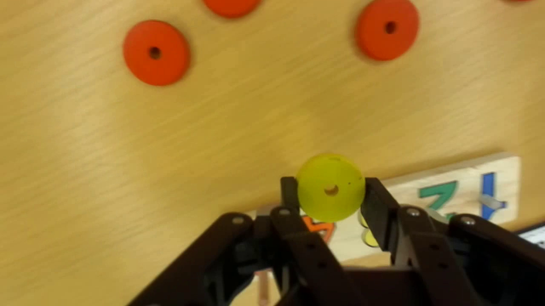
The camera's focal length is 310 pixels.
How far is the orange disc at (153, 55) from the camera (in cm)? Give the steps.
True size ≈ 3.6 cm
Edge pixels: (134, 75), (178, 31)
Size in the image = √((178 - 134)² + (75 - 31)²) = 62 px
Distance = focal length × true size / size in the image = 310 × 3.6 / 62 = 18.0 cm
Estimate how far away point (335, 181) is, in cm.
15.6
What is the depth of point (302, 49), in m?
0.20
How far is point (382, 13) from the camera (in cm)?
18.3
